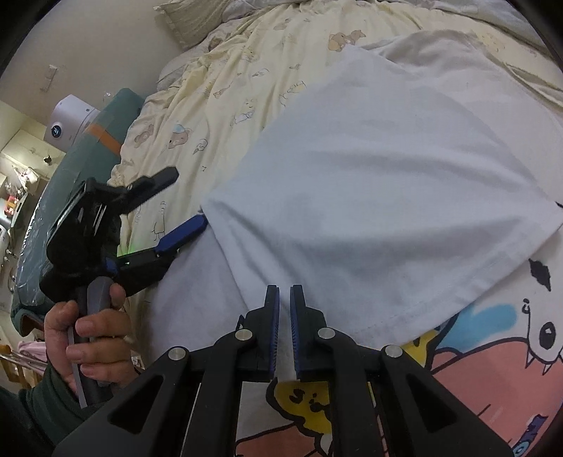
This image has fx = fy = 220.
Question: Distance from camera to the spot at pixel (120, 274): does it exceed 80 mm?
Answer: Yes

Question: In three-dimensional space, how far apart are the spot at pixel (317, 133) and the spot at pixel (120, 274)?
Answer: They're about 214 mm apart.

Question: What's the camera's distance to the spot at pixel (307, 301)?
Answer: It's about 127 mm away.

